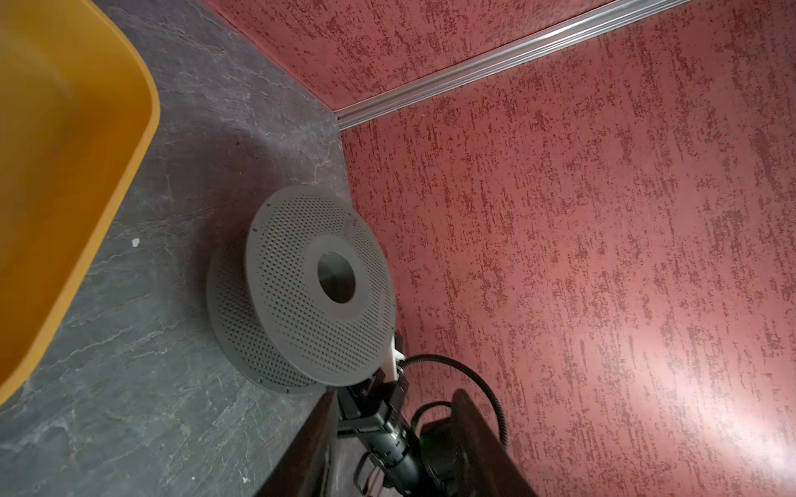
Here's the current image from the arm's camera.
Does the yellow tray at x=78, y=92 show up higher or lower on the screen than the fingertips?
higher
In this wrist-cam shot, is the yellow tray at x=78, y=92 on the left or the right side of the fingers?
left
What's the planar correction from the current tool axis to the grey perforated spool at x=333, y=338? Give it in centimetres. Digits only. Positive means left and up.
5.5, -10.2
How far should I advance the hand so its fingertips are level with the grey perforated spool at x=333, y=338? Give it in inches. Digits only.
5.4
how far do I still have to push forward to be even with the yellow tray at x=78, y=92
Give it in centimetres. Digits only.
17.5
